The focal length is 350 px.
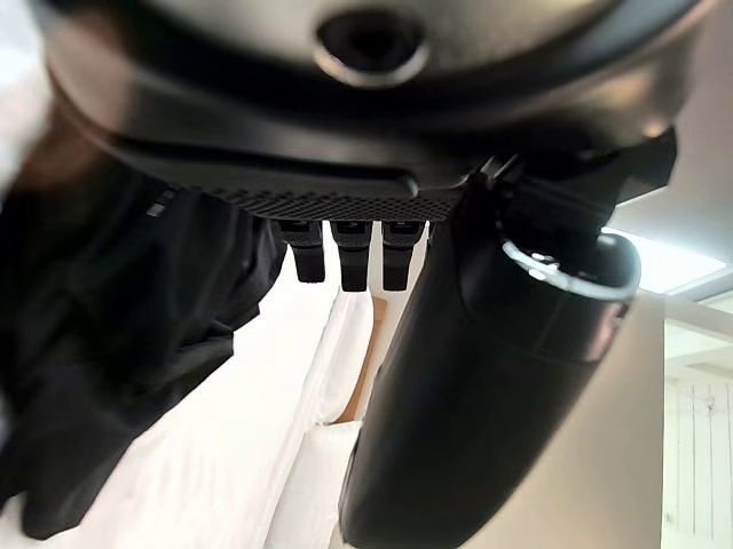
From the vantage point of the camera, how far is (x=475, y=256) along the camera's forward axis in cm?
6.4

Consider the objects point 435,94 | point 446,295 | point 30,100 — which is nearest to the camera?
point 435,94

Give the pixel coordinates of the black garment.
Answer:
(103, 333)

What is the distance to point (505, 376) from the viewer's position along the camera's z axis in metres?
0.07

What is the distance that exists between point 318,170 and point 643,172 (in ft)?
0.18

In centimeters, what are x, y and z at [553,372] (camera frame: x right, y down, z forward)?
(3.1, 1.6, 6.4)

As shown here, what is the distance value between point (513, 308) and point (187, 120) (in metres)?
0.06

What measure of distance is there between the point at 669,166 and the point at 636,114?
1.7 cm

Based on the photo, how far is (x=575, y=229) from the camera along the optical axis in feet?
0.20

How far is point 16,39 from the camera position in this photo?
130 mm

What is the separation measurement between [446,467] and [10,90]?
20.3 cm

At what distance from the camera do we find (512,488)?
0.08 meters

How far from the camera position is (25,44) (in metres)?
0.13

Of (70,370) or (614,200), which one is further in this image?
(70,370)

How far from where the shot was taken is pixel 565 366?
0.06m

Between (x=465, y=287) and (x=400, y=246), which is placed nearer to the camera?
(x=465, y=287)

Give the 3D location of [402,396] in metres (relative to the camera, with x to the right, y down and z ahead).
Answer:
(0.004, 0.024, 0.078)

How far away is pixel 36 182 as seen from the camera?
0.15 m
